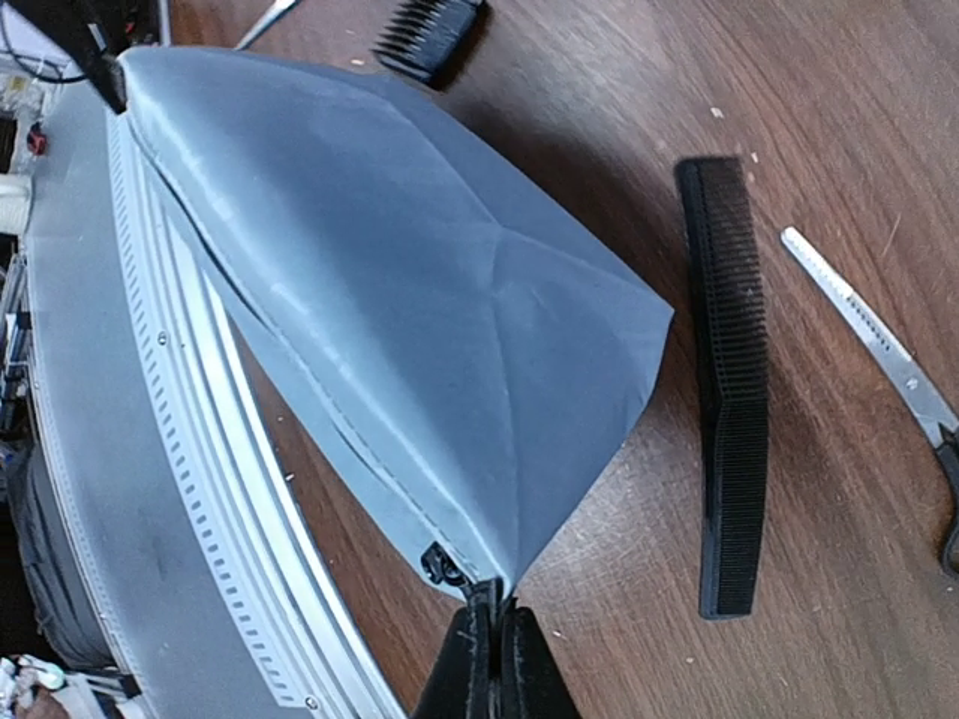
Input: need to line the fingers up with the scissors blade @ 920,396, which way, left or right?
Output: Right.
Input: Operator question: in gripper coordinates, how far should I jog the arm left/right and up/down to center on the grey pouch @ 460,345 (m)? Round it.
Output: 0.01 m to the left and 0.05 m up.
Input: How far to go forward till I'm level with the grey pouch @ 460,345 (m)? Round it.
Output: About 0.03 m.
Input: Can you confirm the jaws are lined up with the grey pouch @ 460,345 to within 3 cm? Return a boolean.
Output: False
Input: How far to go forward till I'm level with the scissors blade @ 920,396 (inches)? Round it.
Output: About 2 in.
